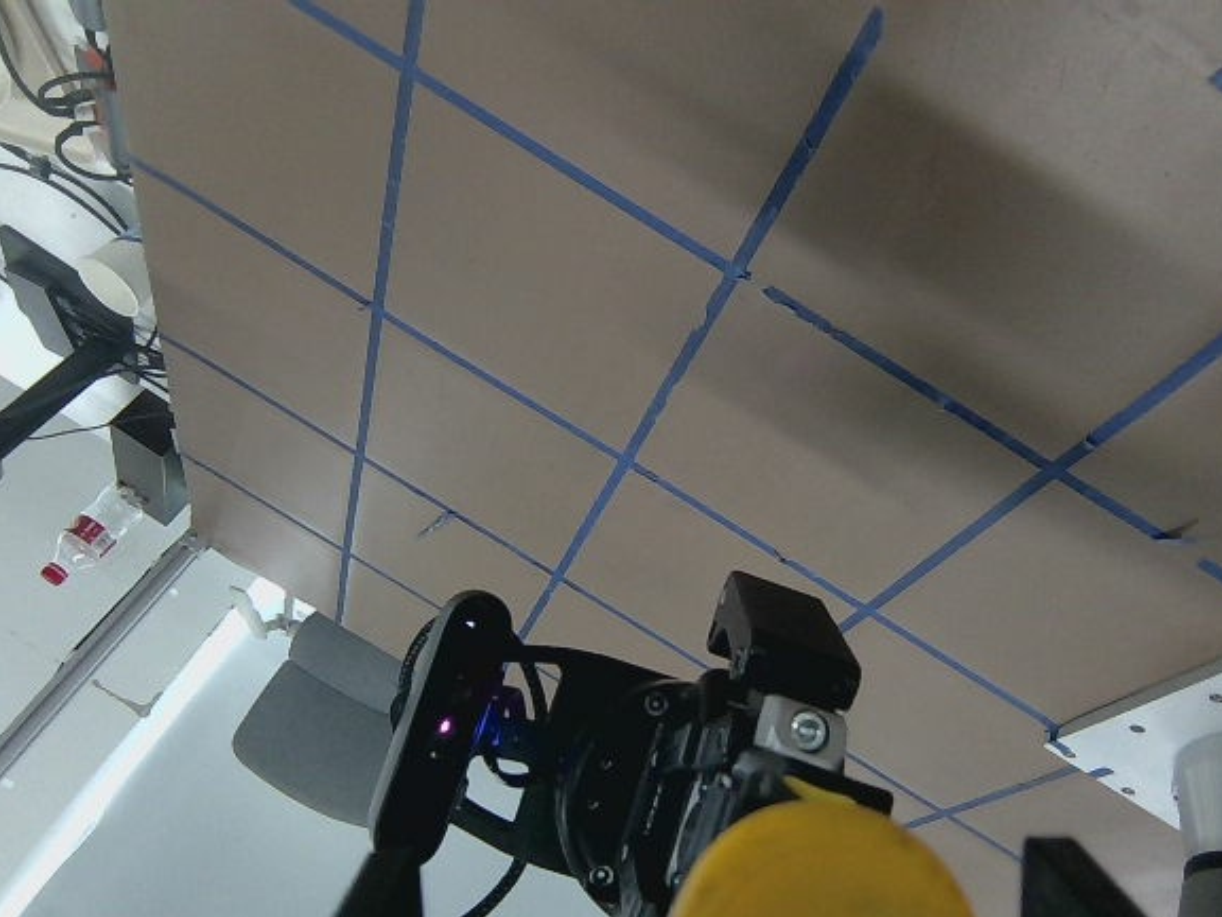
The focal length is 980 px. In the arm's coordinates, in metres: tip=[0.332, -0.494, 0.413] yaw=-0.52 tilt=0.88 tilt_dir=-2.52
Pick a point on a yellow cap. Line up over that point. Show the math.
Yellow cap: pixel (815, 911)
Where the gripper would land: above the image
Gap right in the image ≈ 0.017 m
Gap up in the image ≈ 0.031 m (measured parallel to the ground, though from here the point appears below the landing spot)
Image right, in the arm's axes = (cos(yaw), sin(yaw)) = (cos(-0.52), sin(-0.52)) = (0.868, -0.497)
Image up, in the arm's axes = (-sin(yaw), cos(yaw)) = (0.497, 0.868)
Move = gap right × image right + gap up × image up = 0.017 × (0.868, -0.497) + 0.031 × (0.497, 0.868) = (0.030, 0.018) m
New position = tip + move = (0.332, -0.494) + (0.030, 0.018) = (0.362, -0.476) m
Length of the move = √(0.030² + 0.018²) = 0.035 m
Lined up before moving (within 0.02 m)? 0.035 ≥ 0.02, so no
